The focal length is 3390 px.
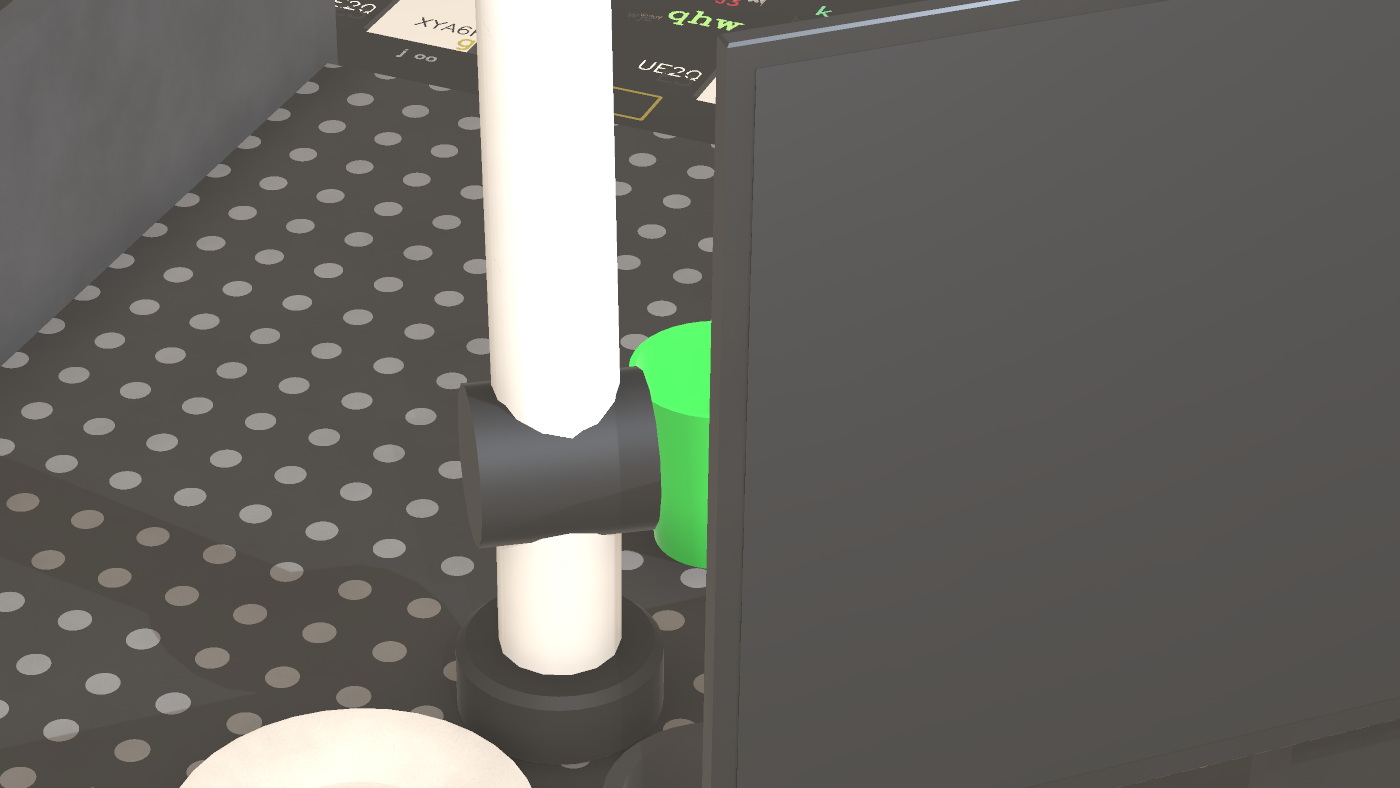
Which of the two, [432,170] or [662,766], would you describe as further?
[432,170]

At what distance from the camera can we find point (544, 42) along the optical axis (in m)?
1.233

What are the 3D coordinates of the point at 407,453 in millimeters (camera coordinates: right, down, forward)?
(-134, 27, 1556)

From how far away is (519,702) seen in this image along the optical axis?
4.441ft

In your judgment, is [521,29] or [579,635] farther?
[579,635]

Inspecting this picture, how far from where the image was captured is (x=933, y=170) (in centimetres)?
101.6

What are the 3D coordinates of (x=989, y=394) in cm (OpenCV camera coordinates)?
(9.1, 0.0, 107.1)

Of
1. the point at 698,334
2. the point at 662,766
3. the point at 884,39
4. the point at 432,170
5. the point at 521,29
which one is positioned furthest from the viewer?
the point at 432,170

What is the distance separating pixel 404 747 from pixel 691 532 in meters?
0.180

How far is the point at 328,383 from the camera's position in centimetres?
160.4

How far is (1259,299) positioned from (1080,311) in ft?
0.215

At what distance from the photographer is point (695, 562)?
4.869 feet

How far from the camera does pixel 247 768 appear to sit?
134.7cm

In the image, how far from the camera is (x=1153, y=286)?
1.072 metres

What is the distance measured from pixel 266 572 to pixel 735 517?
0.465 metres

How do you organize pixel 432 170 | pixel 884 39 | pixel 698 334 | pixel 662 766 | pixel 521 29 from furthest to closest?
pixel 432 170
pixel 698 334
pixel 662 766
pixel 521 29
pixel 884 39

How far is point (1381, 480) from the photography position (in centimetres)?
115.5

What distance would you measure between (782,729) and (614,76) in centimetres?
264.1

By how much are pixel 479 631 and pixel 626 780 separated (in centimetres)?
12.5

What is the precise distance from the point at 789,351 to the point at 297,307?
2.189ft

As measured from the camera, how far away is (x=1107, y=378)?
1085 millimetres

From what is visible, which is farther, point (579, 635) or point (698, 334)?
point (698, 334)

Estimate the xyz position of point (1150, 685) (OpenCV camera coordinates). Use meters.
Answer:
(0.155, 0.100, 1.167)
